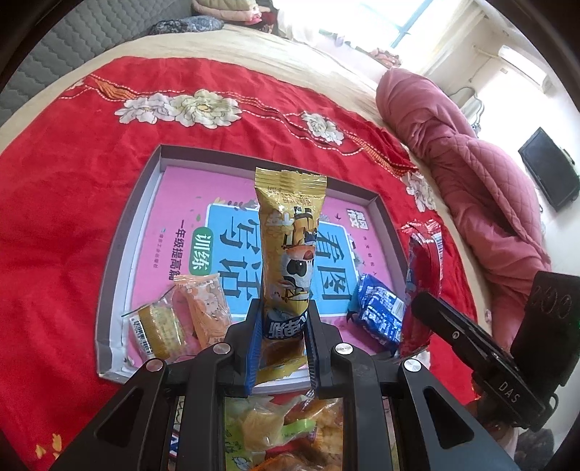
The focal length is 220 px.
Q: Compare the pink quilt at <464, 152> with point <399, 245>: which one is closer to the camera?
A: Point <399, 245>.
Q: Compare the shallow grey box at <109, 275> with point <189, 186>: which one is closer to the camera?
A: The shallow grey box at <109, 275>.
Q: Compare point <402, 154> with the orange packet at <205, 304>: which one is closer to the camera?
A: The orange packet at <205, 304>.
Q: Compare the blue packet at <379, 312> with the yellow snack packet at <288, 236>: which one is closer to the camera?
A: The yellow snack packet.
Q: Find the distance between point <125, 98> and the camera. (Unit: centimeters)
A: About 23.9 cm.
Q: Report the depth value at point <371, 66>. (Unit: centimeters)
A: About 177.3 cm.
